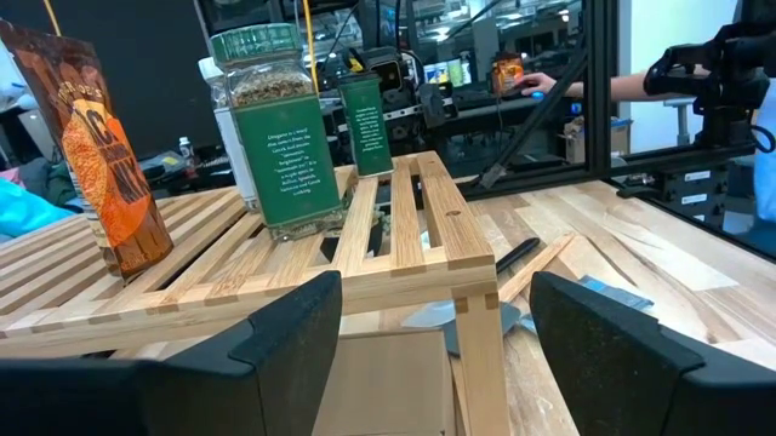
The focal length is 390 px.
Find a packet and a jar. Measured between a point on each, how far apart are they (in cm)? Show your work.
Packet: at (57, 62), depth ≈ 19.6 cm
Jar: at (257, 50), depth ≈ 20.3 cm
Difference in the image plane ≈ 9.9 cm
Depth difference = 20.3 - 19.6 = 0.7 cm
Total distance = √(difference in the image plane² + depth difference²) = √(9.9² + 0.7²) = 9.9 cm
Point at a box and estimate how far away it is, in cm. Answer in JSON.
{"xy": [389, 386], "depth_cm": 26.9}
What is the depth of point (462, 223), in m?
0.199
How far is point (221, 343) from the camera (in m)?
0.065
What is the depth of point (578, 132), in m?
0.793
